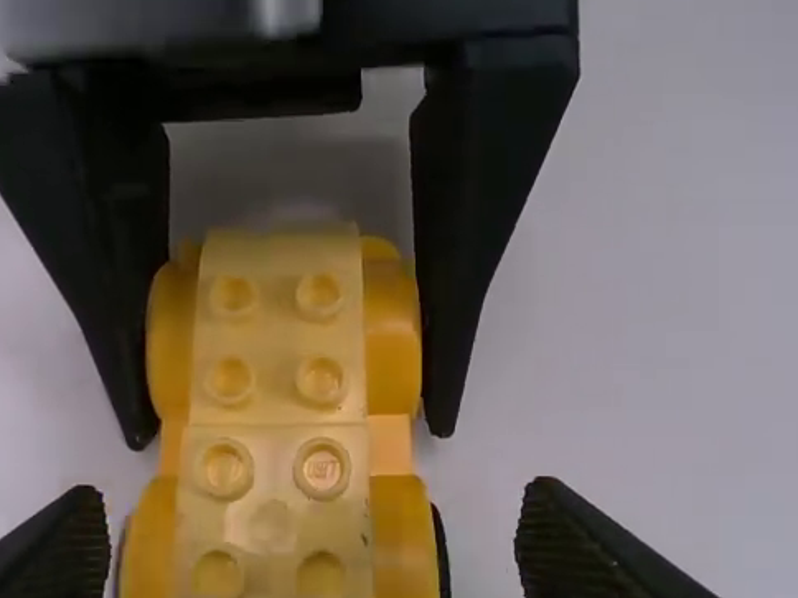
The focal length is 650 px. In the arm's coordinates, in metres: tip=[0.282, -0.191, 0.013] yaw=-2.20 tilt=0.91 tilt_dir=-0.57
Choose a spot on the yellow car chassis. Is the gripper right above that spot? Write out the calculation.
Yellow car chassis: pixel (391, 452)
Spot straight below the gripper: (317, 521)
Gap right in the image ~ 0.013 m
Gap up in the image ~ 0.014 m
Image right, in the arm's axes = (cos(yaw), sin(yaw)) = (cos(-2.20), sin(-2.20)) = (-0.589, -0.808)
Image up, in the arm's axes = (-sin(yaw), cos(yaw)) = (0.808, -0.589)
Move = gap right * image right + gap up * image up = 0.013 * (-0.589, -0.808) + 0.014 * (0.808, -0.589) = (0.004, -0.019) m
Target = tip + move = (0.282, -0.191) + (0.004, -0.019) = (0.286, -0.210) m
Length of the move = sqrt(0.004**2 + (-0.019)**2) = 0.019 m
Lined up (within 0.02 m)? 0.019 < 0.02, so yes
